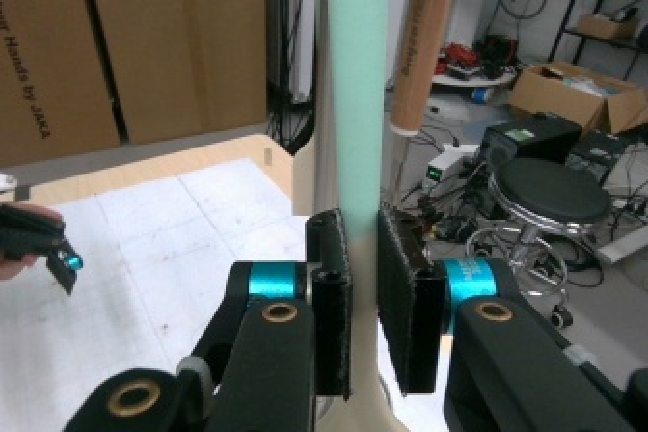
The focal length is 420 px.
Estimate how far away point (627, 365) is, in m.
1.226
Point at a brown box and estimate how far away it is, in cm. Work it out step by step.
Position in the image: (184, 45)
Endpoints: (112, 71), (265, 71)
Size in the image = 265 − 112 = 153 px
True size ≈ 73.5 cm
Depth = focal length × true size / size in the image = 420 × 73.5 / 153 = 201.8 cm
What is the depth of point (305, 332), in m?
0.063
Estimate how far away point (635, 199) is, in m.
1.911
